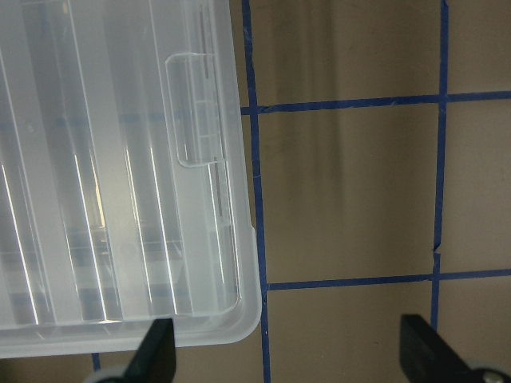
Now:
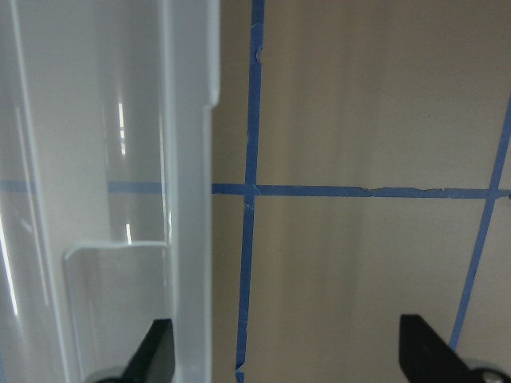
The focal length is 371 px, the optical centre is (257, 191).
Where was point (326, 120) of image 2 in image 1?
[496, 41]
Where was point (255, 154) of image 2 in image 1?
[446, 71]
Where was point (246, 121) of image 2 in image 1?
[439, 47]
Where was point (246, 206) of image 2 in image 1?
[440, 111]
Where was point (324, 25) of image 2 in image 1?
out of view
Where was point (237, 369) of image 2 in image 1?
[435, 250]
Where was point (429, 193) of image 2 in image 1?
out of view
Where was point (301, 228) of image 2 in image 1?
[482, 126]
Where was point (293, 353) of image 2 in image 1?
[479, 236]
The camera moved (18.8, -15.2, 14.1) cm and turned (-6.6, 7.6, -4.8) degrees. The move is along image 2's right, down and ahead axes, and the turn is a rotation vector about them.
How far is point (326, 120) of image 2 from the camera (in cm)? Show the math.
In image 1: (496, 41)
Lens distortion: small
Without the rotation = (496, 41) rotated by (6.6, -7.6, 4.8) degrees = (454, 21)
Parallax in x = 454 − 326 = 128 px
Pixels from centre = 454 − 257 = 197 px
Depth = (focal length × move right − pixels from centre × move ahead) ÷ parallax = (371 × 18.8 − 197 × 14.1) ÷ 128 = (6974.8 − 2777.7) ÷ 128 = 4197.1 ÷ 128 = 32.8 cm
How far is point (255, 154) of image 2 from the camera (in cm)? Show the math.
In image 1: (446, 71)
Lens distortion: small
Without the rotation = (446, 71) rotated by (6.6, -7.6, 4.8) degrees = (405, 45)
Parallax in x = 405 − 255 = 150 px
Pixels from centre = 405 − 257 = 148 px
Depth = (focal length × move right − pixels from centre × move ahead) ÷ parallax = (371 × 18.8 − 148 × 14.1) ÷ 150 = (6974.8 − 2086.8) ÷ 150 = 4888 ÷ 150 = 32.6 cm
